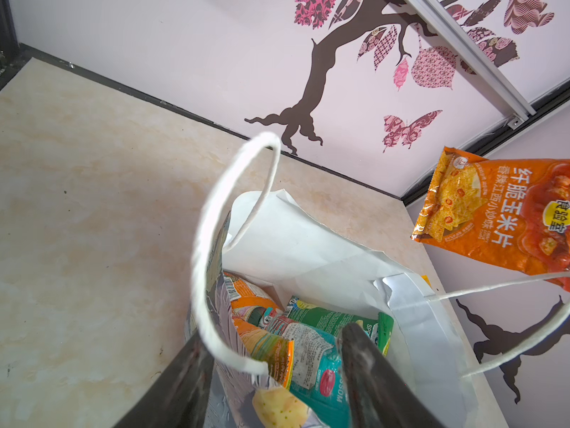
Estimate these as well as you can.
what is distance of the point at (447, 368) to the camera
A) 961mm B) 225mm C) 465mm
B)

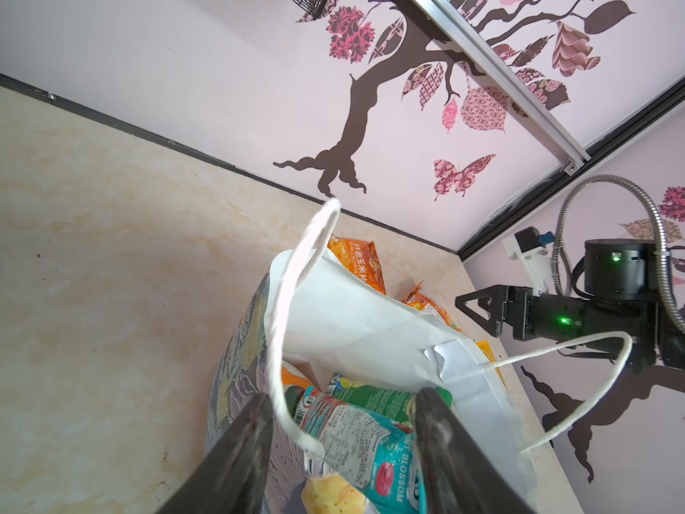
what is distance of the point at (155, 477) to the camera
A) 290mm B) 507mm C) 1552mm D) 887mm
A)

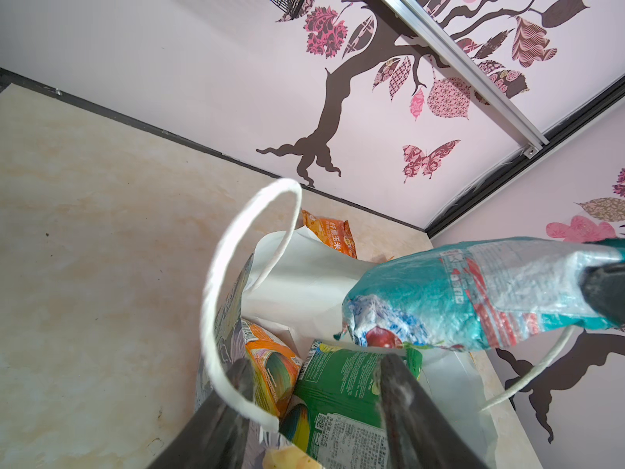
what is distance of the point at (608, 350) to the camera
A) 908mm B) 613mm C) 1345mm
B)

